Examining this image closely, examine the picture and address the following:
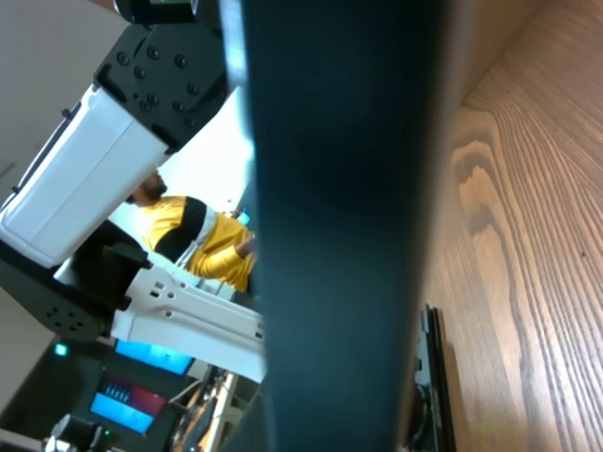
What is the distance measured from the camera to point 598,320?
33.0 cm

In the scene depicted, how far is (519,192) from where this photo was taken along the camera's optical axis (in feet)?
1.619

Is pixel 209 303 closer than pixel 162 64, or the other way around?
pixel 162 64

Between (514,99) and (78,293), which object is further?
(514,99)

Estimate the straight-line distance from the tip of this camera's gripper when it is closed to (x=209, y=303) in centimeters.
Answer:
30.3

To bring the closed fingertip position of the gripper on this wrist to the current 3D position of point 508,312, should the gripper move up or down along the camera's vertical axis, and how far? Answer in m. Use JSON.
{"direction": "down", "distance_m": 0.057}

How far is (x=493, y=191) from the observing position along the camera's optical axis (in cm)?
54.7

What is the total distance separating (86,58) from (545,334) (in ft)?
10.315

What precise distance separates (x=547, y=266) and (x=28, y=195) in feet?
1.497

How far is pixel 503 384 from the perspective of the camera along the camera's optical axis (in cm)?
39.2

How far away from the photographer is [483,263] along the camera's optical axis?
50.2 cm

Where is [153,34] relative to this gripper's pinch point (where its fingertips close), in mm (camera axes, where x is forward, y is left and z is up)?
(96, 71, 124)

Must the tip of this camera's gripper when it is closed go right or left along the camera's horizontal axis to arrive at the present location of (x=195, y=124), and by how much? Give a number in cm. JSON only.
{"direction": "left", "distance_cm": 5.9}

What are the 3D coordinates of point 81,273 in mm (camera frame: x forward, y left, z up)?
(341, 183, -39)

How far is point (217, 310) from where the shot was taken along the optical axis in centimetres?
38.0

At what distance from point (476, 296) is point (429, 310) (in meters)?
0.075

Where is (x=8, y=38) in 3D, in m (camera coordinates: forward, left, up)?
(2.663, 1.911, 1.225)

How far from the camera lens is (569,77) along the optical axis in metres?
0.499

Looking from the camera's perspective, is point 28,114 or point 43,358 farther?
point 43,358

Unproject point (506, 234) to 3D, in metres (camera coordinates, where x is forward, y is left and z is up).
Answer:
(0.483, -0.247, -0.010)

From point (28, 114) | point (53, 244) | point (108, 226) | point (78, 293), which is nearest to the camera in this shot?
point (53, 244)

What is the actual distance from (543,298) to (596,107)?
221 millimetres

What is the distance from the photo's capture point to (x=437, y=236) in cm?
63.2

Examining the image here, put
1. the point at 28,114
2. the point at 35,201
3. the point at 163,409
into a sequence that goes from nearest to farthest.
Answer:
the point at 35,201, the point at 163,409, the point at 28,114

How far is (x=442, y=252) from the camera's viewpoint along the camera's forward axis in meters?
0.601

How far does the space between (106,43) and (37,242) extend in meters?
2.884

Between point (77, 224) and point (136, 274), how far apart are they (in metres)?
0.095
